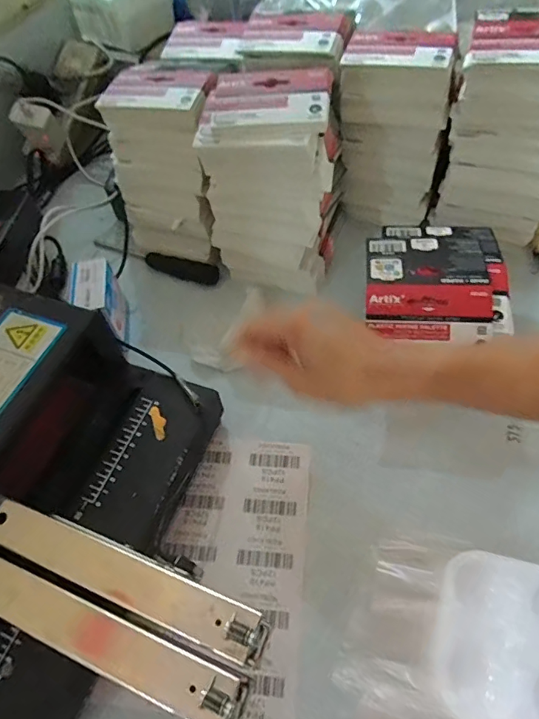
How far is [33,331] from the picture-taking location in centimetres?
35.3

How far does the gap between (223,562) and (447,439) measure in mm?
216

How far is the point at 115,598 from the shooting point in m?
0.257

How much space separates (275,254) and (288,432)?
7.09 inches

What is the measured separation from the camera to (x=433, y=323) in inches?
15.08

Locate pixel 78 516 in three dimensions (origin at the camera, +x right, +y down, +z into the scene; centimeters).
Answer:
(-14.0, 11.5, 34.5)

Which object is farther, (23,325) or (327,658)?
(23,325)

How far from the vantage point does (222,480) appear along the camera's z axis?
40.2 centimetres

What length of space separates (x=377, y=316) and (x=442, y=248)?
0.312 ft

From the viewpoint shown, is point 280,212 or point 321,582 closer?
point 321,582

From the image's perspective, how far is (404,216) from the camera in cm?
54.3

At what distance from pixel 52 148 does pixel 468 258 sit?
55.1 centimetres

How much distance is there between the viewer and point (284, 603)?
13.65 inches

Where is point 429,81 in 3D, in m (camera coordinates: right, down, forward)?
(0.147, -0.256, 0.434)

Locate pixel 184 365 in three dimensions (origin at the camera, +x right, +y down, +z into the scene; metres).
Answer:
(-0.084, 0.006, 0.461)

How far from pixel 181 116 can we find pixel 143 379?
0.804 ft

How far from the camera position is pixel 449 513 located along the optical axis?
0.369m

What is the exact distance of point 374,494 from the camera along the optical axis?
38.1cm

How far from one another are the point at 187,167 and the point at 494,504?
41.0 centimetres

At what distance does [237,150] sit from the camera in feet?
1.343

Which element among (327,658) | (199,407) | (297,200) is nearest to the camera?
(327,658)

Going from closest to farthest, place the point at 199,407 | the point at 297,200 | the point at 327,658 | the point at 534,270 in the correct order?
the point at 327,658 → the point at 199,407 → the point at 297,200 → the point at 534,270

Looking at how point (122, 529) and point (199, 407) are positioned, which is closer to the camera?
point (122, 529)
